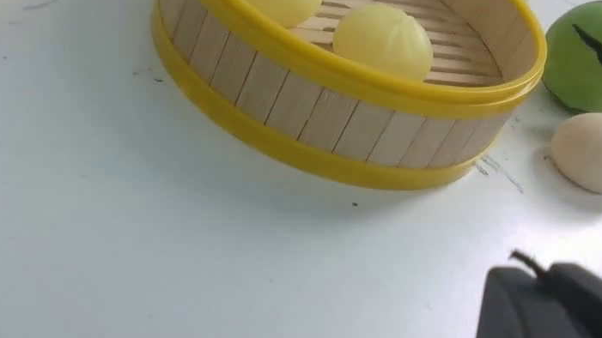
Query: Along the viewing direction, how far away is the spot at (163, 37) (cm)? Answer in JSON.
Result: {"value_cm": 41.4}
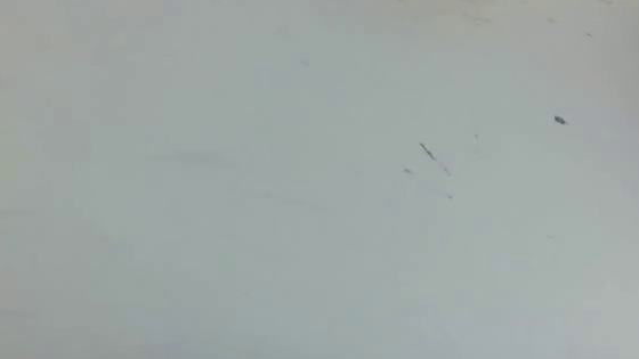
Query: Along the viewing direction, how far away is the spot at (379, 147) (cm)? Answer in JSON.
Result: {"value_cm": 30.2}
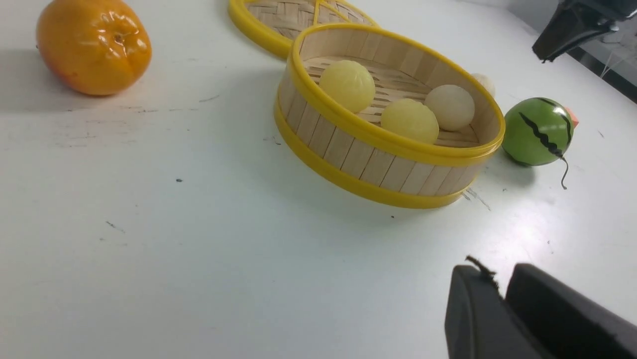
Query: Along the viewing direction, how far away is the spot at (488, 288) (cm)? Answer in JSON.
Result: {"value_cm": 10.1}
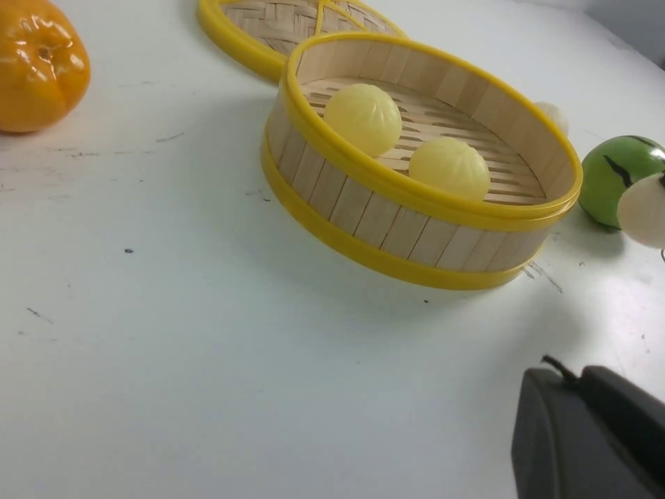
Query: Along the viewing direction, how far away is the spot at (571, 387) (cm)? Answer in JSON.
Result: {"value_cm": 10.6}
